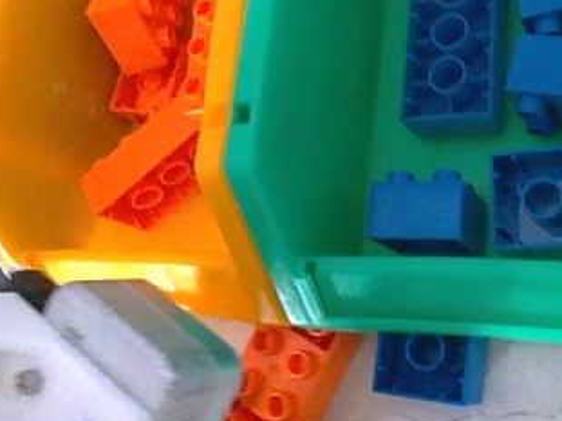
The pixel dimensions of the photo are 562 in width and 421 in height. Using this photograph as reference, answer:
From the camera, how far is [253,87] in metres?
0.201

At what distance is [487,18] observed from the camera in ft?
0.775

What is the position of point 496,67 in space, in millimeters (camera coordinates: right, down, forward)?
(71, -47, 226)

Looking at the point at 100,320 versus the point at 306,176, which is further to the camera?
the point at 306,176

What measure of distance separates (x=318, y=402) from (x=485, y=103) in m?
0.119

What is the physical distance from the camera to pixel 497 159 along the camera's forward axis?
0.216 meters

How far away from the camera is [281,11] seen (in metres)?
0.209

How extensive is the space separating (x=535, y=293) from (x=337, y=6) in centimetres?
11.4

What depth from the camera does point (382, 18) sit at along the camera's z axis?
26.8 cm

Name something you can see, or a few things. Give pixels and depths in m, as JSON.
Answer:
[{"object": "green bin", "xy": [324, 0], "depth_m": 0.228}]

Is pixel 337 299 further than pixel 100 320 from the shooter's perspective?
Yes

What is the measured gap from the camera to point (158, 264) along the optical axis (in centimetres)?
24.8

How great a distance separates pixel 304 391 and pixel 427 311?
2.39 inches

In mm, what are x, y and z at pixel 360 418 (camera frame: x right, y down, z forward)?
(28, 73, 250)

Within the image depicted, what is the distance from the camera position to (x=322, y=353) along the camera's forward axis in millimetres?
245

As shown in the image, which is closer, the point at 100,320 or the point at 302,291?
the point at 100,320

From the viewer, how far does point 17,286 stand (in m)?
0.160

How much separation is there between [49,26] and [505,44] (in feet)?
0.574
